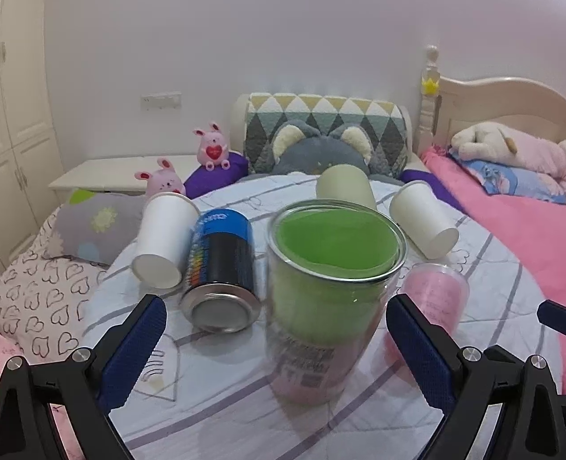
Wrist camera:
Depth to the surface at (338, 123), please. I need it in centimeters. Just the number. 101.1
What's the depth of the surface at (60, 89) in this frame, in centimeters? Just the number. 114.5
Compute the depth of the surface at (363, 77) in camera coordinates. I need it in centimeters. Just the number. 104.2
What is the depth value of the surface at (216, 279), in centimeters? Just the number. 19.8
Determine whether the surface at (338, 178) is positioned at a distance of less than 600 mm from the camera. Yes
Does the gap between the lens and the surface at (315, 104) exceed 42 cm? Yes
